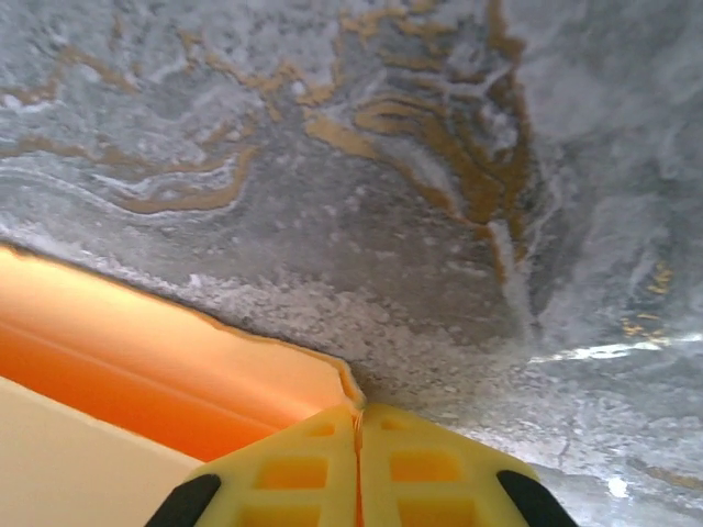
The depth of the spot at (326, 97) is 5 centimeters.
Comparing the spot at (53, 337) with the spot at (621, 400), the nearer to the camera is the spot at (621, 400).
Judging by eye, the spot at (500, 360) is 7 centimeters from the camera.
Comparing the spot at (199, 388) and the spot at (207, 231), the more distant object is the spot at (199, 388).
Taking depth into account, the spot at (326, 97) and the spot at (207, 231) are 4 centimeters apart.
